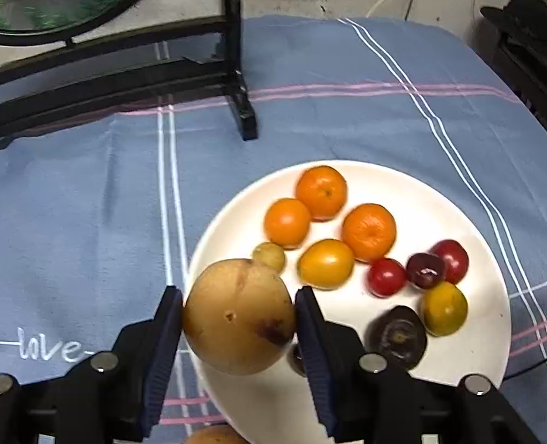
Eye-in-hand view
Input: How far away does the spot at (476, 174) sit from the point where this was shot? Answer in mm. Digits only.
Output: 350
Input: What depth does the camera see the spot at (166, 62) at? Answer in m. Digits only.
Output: 0.349
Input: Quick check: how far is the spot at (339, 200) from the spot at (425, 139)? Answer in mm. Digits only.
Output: 165
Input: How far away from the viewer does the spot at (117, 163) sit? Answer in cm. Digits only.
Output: 33.7
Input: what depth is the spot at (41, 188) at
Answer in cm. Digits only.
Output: 31.0
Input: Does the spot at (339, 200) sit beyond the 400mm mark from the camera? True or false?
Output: false
